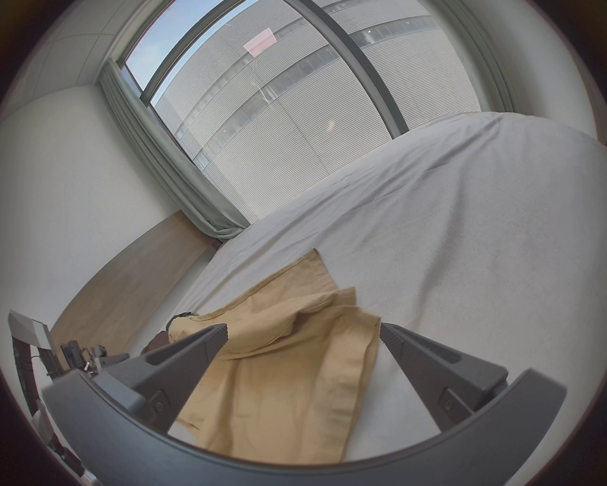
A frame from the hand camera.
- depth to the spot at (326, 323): 16.5cm.
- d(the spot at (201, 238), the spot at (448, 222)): 144.8cm.
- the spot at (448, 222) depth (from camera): 19.0cm.
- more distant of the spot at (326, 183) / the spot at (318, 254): The spot at (326, 183).
